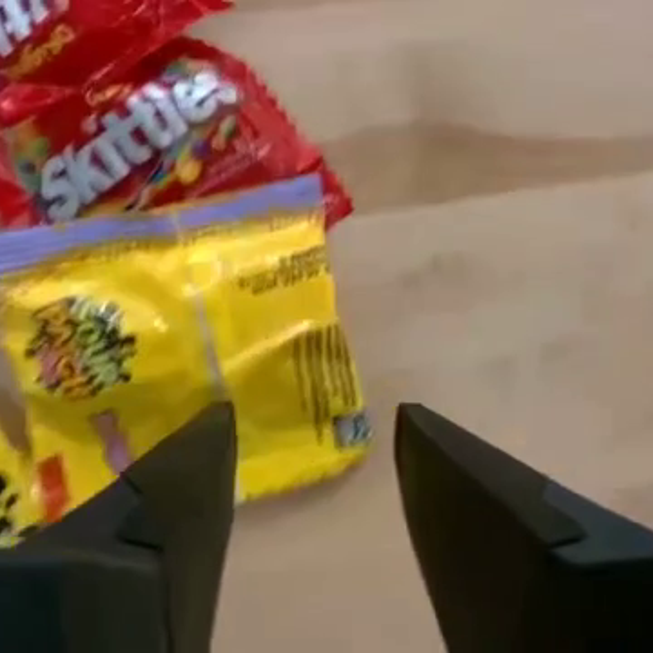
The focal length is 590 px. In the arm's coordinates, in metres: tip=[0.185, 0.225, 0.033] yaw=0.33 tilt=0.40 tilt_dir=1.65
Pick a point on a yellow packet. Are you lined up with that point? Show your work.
Yellow packet: pixel (169, 345)
Where the gripper would land: (297, 415)
Gap right in the image ≈ -0.030 m
Gap up in the image ≈ 0.017 m
Image right, in the arm's axes = (cos(yaw), sin(yaw)) = (cos(0.33), sin(0.33)) = (0.946, 0.324)
Image up, in the arm's axes = (-sin(yaw), cos(yaw)) = (-0.324, 0.946)
Move = gap right × image right + gap up × image up = -0.030 × (0.946, 0.324) + 0.017 × (-0.324, 0.946) = (-0.034, 0.006) m
Goal = tip + move = (0.185, 0.225) + (-0.034, 0.006) = (0.151, 0.231) m
Distance to move = √((-0.034)² + 0.006²) = 0.035 m
Lined up (within 0.02 m)? 0.035 ≥ 0.02, so no
